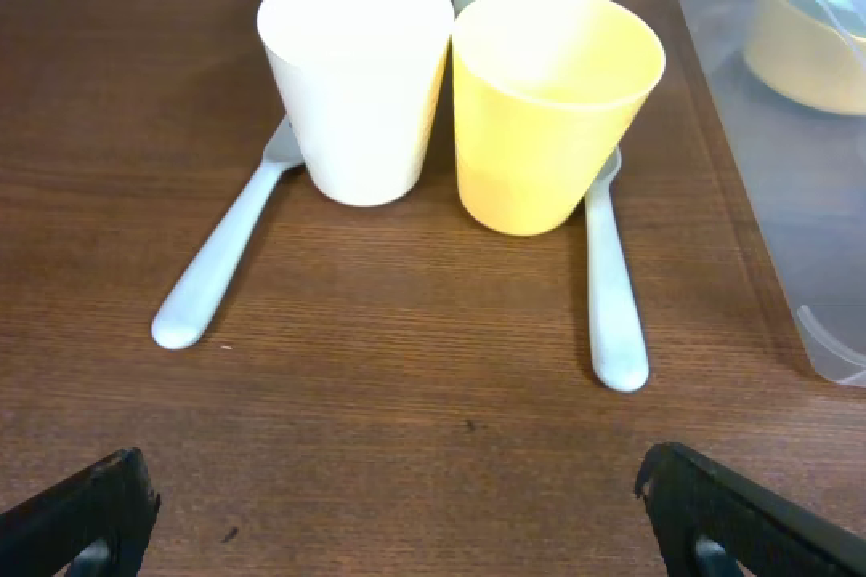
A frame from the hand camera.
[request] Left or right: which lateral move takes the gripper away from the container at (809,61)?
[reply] left
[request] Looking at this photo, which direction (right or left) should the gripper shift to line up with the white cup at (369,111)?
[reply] left
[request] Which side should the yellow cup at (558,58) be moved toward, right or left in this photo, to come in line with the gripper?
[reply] left
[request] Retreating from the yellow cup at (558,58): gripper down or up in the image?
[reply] down
